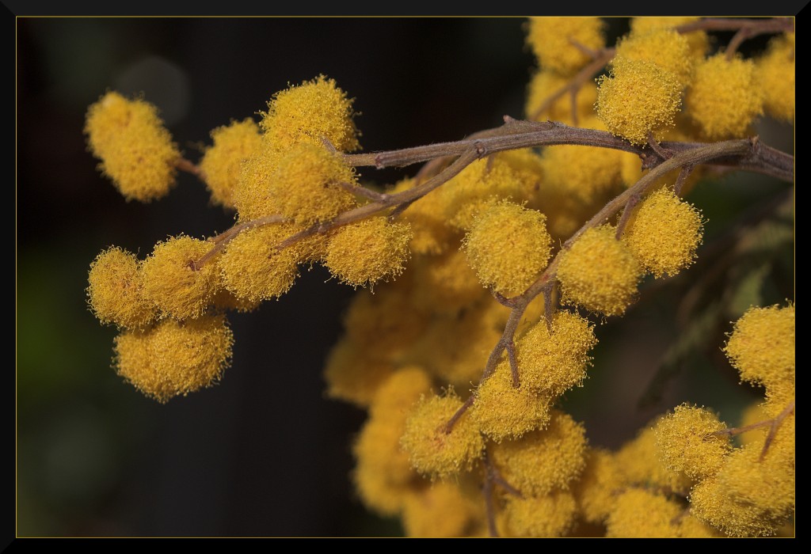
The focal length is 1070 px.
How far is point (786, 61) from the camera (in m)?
0.102
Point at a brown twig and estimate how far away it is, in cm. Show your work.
Position in the image: (521, 141)
Edges: (217, 238), (793, 157)
Size in the image = √((793 - 217)² + (238 - 157)²) = 582 px
Physical size ≈ 4.3 cm
Distance = focal length · physical size / size in the image = 1070 · 4.3 / 582 = 7.9 cm
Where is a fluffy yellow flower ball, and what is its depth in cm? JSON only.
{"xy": [174, 355], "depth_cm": 8.4}
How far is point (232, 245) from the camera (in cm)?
7.9
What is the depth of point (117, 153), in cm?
9.6
